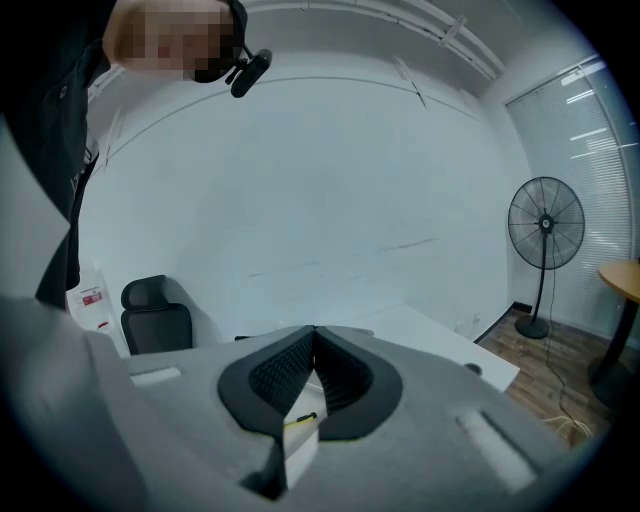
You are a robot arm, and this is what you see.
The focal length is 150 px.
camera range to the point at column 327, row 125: 622 mm.
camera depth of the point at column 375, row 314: 696 mm.
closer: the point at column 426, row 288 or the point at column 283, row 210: The point at column 283, row 210.
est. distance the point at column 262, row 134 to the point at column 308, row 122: 234 mm.
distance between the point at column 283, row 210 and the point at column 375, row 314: 660 mm.
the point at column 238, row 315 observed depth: 636 mm.
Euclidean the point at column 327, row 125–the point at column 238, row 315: 1026 mm.
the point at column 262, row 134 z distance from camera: 591 mm.
